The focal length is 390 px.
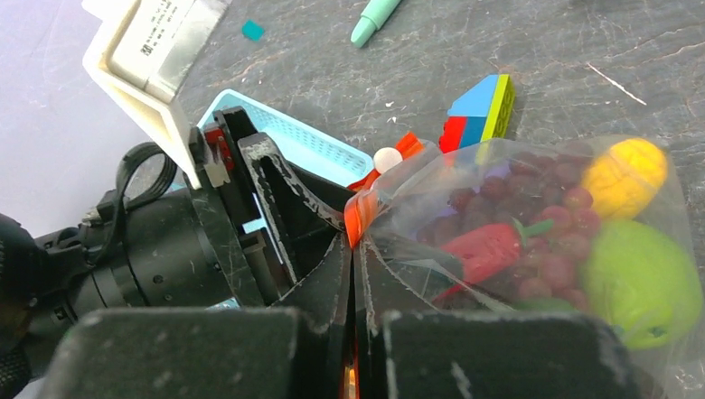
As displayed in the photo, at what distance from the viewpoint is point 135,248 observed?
16.6 cm

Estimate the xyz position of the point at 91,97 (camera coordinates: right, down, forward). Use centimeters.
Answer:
(-48.1, -18.8, 72.0)

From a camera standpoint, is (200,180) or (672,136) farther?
(672,136)

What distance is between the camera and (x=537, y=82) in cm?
38.2

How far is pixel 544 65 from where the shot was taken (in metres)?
0.385

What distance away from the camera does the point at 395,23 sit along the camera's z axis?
1.713 feet

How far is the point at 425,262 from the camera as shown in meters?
0.175

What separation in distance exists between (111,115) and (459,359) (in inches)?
34.61

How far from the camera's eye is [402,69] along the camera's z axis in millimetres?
483

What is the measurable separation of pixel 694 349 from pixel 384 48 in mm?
438

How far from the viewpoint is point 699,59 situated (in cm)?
31.5

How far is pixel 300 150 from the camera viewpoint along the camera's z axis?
0.512 metres

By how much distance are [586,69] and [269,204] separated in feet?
1.141

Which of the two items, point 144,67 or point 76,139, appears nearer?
point 144,67

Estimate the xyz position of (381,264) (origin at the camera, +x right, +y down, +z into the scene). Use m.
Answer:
(0.008, 0.018, 0.110)

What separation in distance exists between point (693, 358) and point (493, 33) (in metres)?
0.349

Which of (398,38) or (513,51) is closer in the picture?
(513,51)

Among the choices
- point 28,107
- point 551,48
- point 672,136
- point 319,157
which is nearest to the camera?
point 672,136

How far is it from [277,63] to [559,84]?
43.0 centimetres

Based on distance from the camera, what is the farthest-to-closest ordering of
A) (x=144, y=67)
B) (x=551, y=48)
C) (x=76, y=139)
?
1. (x=76, y=139)
2. (x=551, y=48)
3. (x=144, y=67)

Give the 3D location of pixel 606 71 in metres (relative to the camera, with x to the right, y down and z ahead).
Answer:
(0.233, -0.117, 0.351)

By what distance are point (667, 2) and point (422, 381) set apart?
46.5cm

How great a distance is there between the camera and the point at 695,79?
0.311 metres
